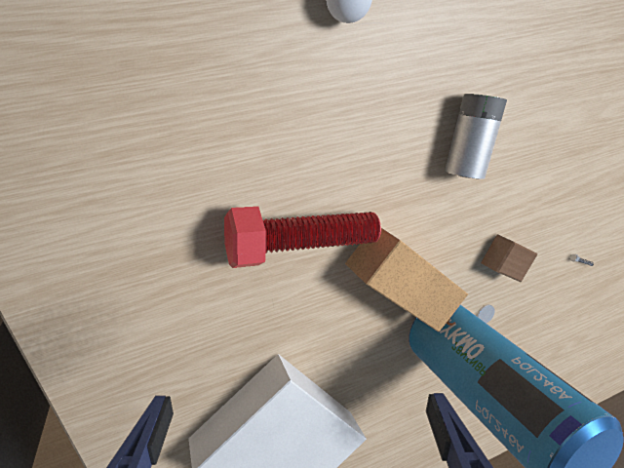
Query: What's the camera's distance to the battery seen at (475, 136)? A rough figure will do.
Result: 25 centimeters
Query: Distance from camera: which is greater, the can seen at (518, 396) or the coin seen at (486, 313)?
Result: The coin
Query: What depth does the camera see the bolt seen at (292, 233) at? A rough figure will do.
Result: 23 centimeters
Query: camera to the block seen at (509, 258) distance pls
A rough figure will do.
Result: 31 centimeters
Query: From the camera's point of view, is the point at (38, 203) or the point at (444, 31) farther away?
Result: The point at (444, 31)
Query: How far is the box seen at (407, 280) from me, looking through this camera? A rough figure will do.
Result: 26 centimeters
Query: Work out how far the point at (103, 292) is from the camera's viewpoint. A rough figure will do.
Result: 23 centimeters
